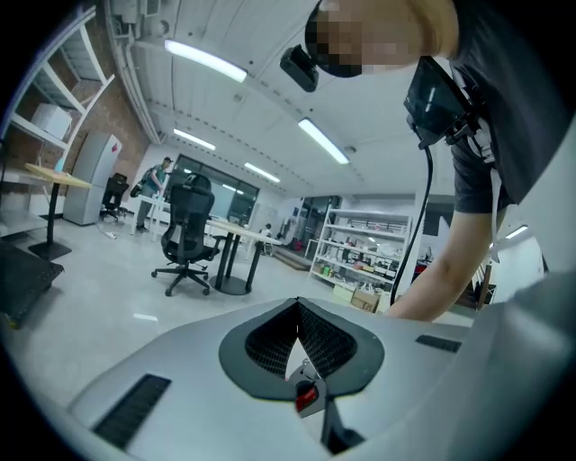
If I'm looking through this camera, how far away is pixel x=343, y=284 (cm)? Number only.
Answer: 236.9
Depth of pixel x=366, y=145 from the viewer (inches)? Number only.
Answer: 87.9
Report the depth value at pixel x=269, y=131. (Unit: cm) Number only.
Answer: 262.7
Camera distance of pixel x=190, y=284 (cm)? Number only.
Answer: 128.0
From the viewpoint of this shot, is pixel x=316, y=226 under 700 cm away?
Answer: Yes.
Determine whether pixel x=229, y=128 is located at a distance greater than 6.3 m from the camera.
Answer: No.
